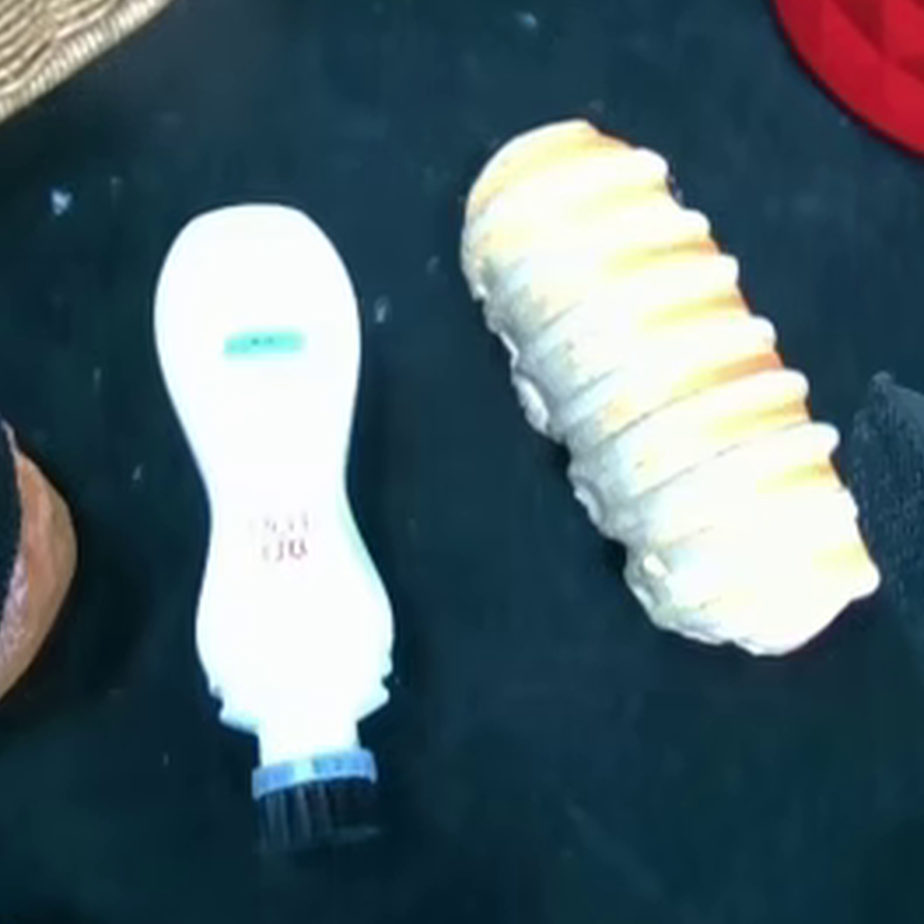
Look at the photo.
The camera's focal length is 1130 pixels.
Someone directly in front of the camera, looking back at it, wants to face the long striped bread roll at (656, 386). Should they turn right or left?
Left
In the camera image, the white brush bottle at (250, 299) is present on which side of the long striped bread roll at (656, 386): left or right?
Left
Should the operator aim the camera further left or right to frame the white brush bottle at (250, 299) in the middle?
Left
